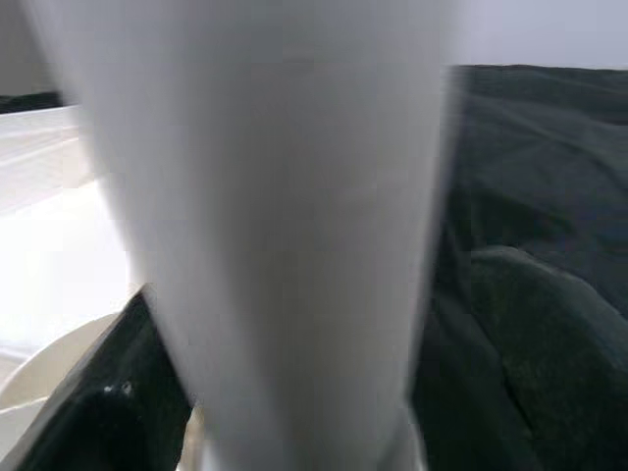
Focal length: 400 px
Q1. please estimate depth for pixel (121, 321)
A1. 2.7 inches.

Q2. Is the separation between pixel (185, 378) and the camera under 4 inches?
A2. Yes.

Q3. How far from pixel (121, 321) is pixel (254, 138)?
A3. 1.6 inches.

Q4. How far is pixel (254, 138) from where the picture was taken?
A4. 2.4 inches.

